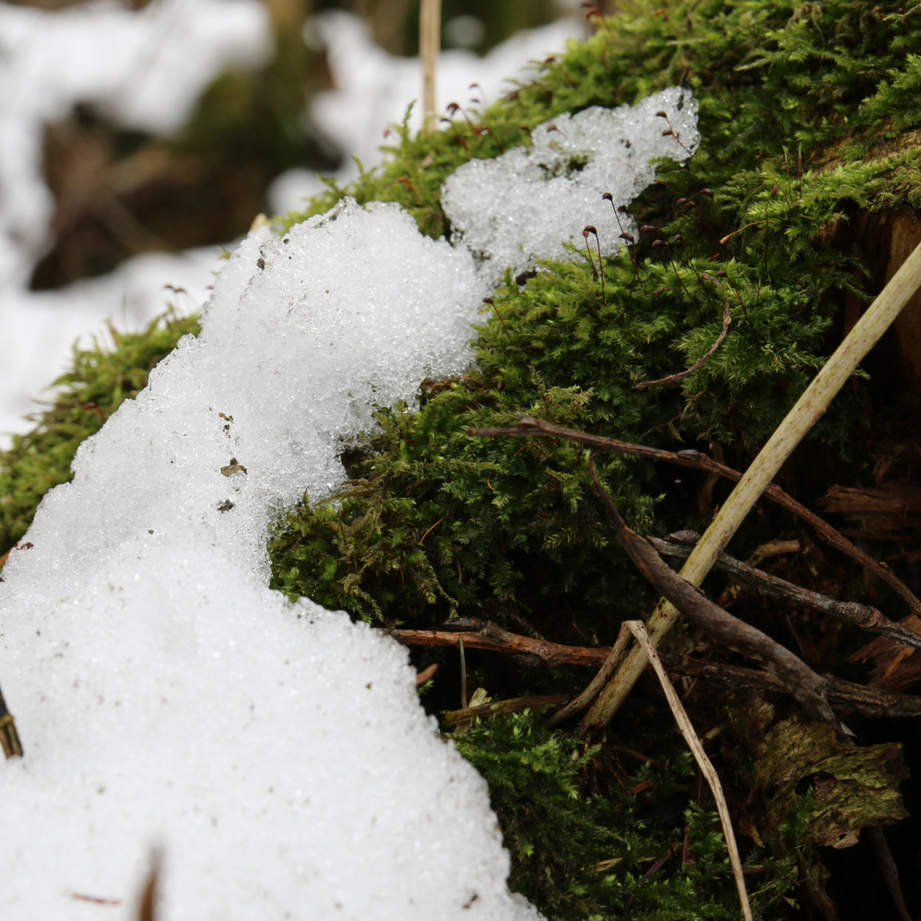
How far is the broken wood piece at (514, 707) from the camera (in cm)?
82.1
